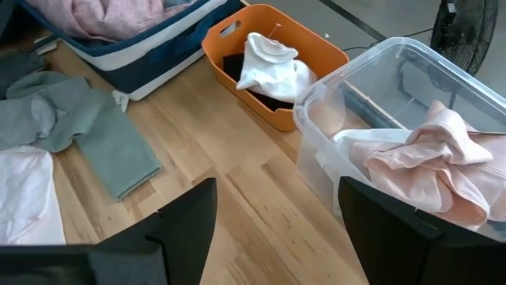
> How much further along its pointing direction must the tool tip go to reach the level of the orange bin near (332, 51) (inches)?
The orange bin near (332, 51) is 12 inches ahead.
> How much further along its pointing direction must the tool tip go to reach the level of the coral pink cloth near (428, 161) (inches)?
The coral pink cloth near (428, 161) is 4 inches ahead.
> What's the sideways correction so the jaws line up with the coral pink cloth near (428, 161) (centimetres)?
It comes to 13 centimetres to the right.
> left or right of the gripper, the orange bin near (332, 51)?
Easy: right.
